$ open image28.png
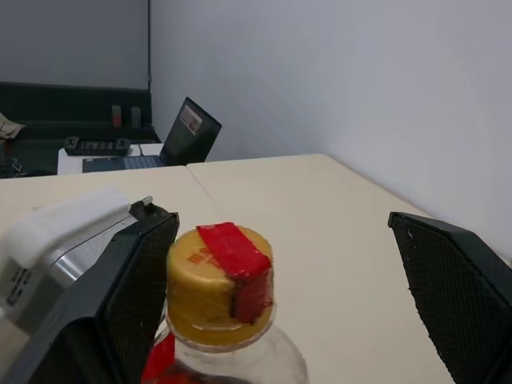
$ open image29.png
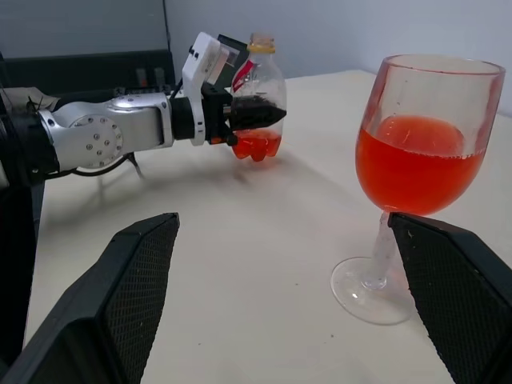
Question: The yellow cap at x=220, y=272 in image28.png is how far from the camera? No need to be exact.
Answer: 3 in

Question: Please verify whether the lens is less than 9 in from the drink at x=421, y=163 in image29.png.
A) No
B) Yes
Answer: B) Yes

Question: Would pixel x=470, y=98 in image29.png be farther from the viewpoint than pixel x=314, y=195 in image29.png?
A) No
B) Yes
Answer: A) No

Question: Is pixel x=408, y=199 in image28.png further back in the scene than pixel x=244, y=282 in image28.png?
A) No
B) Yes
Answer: B) Yes

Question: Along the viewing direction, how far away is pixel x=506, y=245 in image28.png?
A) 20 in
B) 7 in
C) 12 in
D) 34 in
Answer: A) 20 in

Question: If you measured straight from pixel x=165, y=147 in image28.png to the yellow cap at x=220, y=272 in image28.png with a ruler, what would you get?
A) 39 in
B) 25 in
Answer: A) 39 in

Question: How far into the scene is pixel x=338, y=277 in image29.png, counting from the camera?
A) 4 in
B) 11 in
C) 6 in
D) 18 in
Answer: B) 11 in

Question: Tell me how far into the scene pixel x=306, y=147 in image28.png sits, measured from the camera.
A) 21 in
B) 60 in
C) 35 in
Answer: C) 35 in

